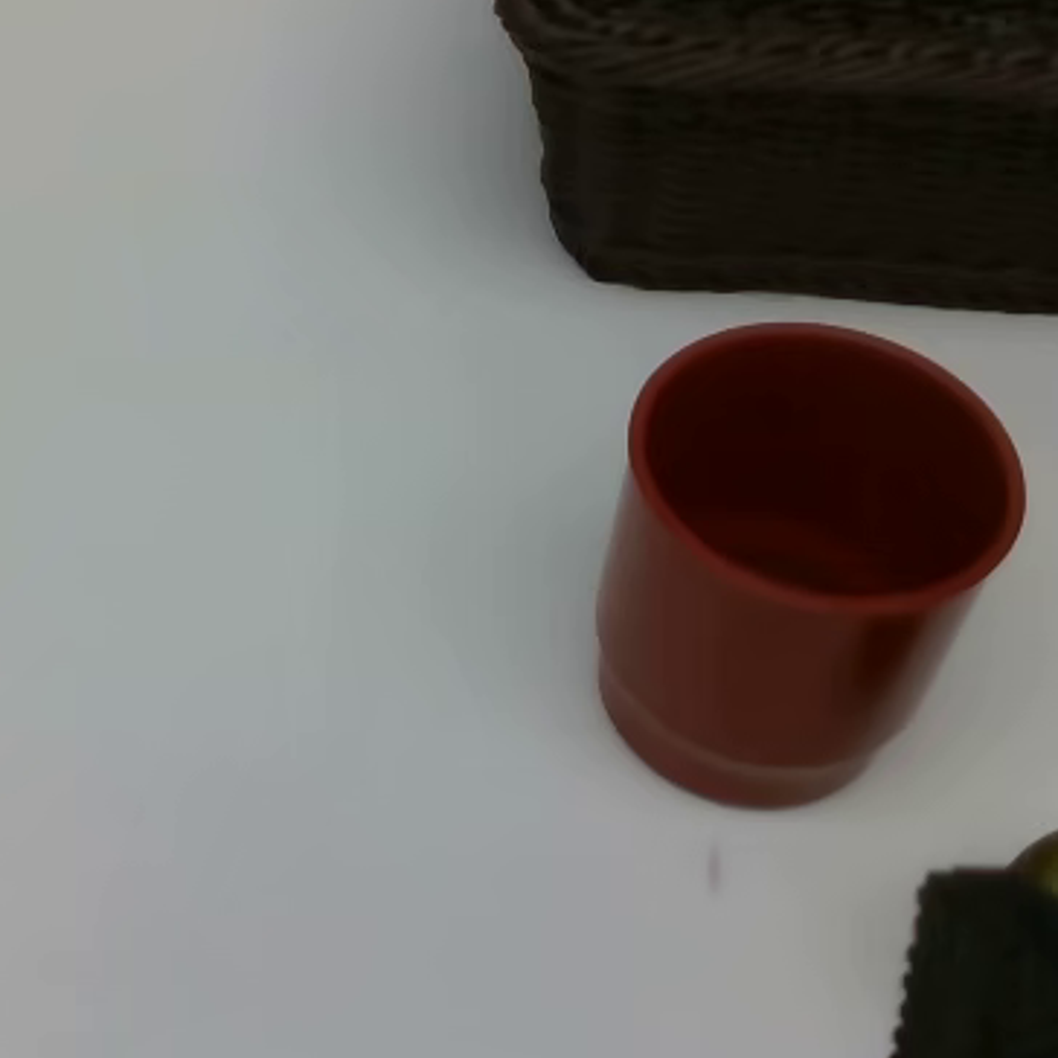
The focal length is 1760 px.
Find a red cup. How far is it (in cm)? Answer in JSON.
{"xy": [821, 510], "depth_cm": 42.6}
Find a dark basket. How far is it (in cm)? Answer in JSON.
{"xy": [858, 47], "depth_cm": 43.5}
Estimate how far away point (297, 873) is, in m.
0.396
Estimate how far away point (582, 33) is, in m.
0.441
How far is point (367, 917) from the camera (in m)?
0.390
